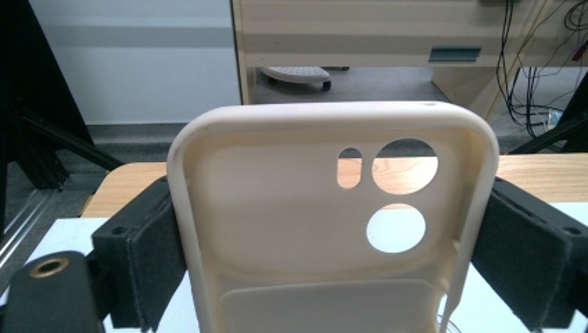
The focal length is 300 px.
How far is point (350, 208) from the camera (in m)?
0.083
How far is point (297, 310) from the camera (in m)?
0.098
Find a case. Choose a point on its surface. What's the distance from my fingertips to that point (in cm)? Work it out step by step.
Where the fingertips would meet: at (320, 185), depth ≈ 11.4 cm
Case: at (293, 274), depth ≈ 9.1 cm
Ahead = object depth - fingertip depth = 9.1 - 11.4 = -2.3 cm
Right of the fingertips ≈ -1.0 cm
Down from the fingertips ≈ 2.5 cm
Straight-line distance = √(ahead² + right² + down²) = √((-2.3)² + (-1.0)² + 2.5²) = 3.5 cm
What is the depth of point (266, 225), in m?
0.084
